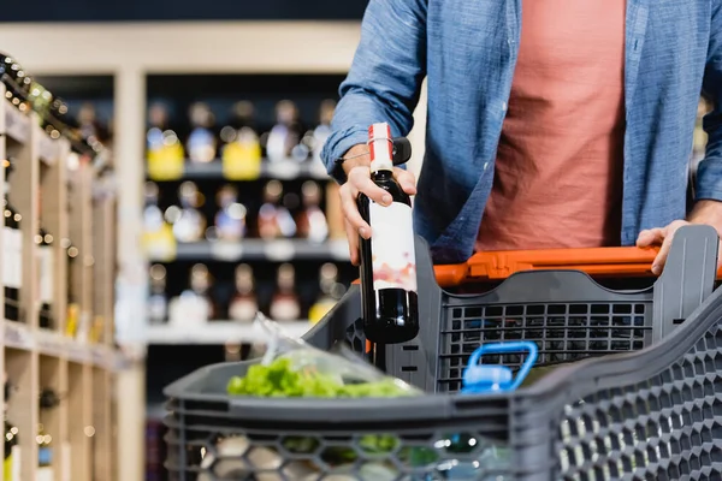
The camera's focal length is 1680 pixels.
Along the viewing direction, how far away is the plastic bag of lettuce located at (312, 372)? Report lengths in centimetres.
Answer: approx. 189.5 cm
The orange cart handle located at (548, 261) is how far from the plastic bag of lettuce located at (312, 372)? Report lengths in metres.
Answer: approx. 0.590 m
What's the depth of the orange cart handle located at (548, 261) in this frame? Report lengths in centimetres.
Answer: approx. 237.6 cm
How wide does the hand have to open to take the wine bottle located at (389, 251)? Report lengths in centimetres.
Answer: approx. 6.8 cm
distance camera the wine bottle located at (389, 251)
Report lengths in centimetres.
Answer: approx. 222.6 cm
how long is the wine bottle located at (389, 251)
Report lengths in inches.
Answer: approx. 11.6 in
